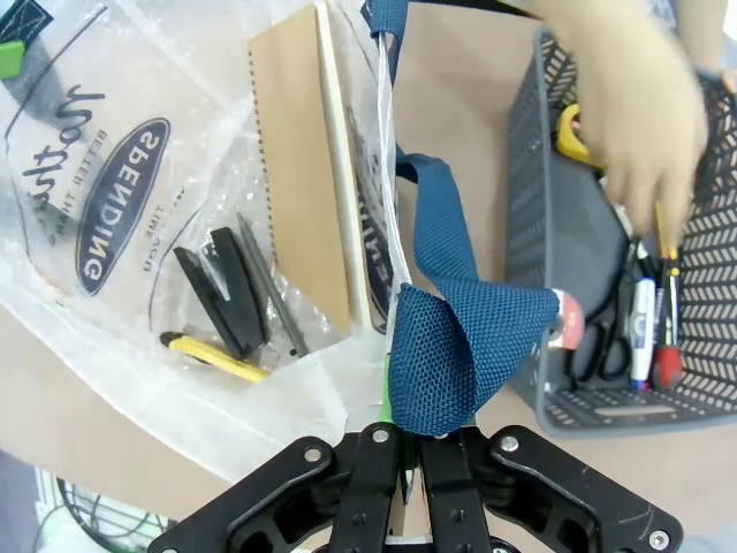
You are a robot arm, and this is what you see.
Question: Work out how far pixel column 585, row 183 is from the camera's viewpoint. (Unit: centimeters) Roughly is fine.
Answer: 38 centimeters.

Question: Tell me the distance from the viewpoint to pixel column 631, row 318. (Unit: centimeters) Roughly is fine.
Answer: 36 centimeters.

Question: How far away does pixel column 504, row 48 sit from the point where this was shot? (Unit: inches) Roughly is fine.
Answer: 15 inches.

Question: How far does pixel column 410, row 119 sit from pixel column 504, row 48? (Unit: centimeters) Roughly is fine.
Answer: 14 centimeters.

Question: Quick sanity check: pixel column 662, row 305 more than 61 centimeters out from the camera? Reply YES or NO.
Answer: NO.

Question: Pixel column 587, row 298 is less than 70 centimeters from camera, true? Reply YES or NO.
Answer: YES.

